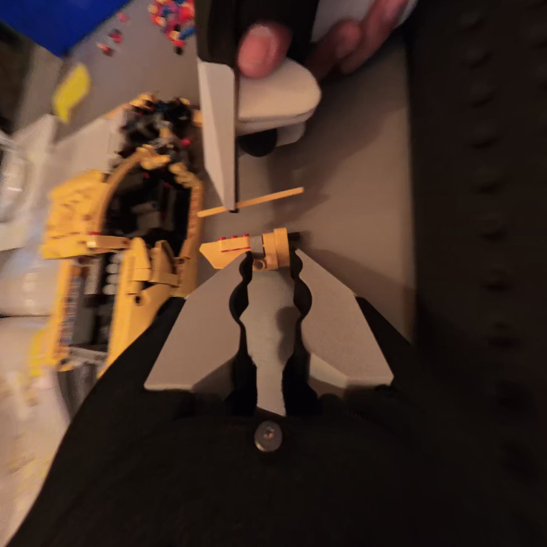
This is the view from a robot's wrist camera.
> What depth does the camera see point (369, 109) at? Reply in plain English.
6 inches from the camera.
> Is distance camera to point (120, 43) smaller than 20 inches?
Yes
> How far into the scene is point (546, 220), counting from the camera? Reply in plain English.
Looks like 4 inches.
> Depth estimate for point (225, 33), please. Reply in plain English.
Its depth is about 4 inches.
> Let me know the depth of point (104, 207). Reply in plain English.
That's 6 inches.
